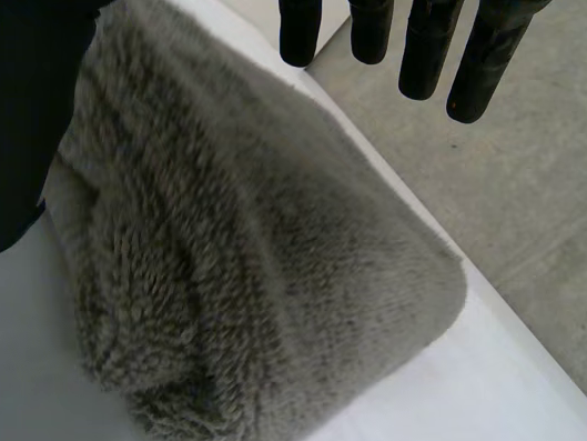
The direct distance between the surface at (538,291) and the surface at (438,138) works out to 28.7 centimetres.
The depth of the surface at (438,138) is 74.4 centimetres.
The distance between the camera and the surface at (543,350) comes out to 58.5 centimetres.
The depth of the surface at (538,291) is 62.3 centimetres.
Seen from the camera, the surface at (478,388) lies at a depth of 29.6 centimetres.
The distance between the camera and the surface at (451,62) comes out to 74.9 centimetres.
The surface at (449,430) has a depth from the camera of 22.5 centimetres.
The distance between the camera and the surface at (570,430) comes out to 38.8 centimetres.
